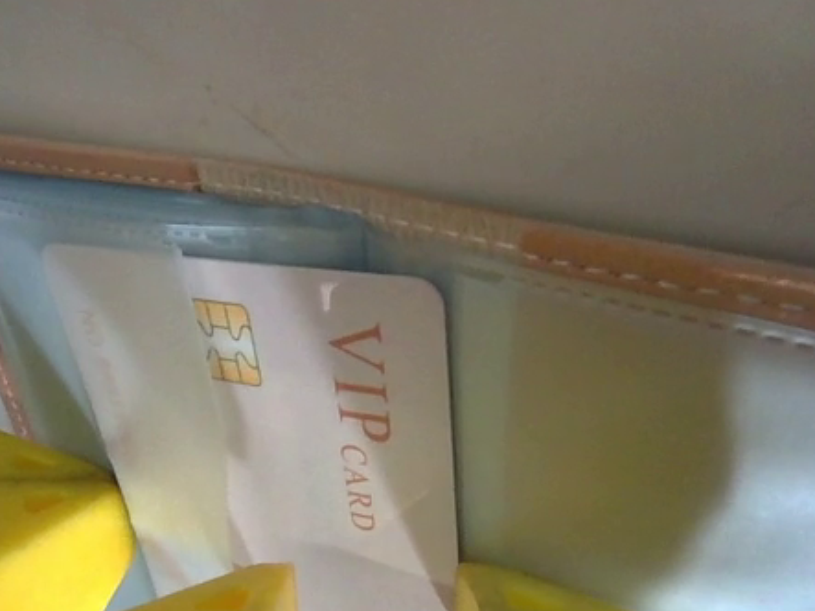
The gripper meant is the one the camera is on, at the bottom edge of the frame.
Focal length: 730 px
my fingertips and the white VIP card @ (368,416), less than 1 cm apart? no
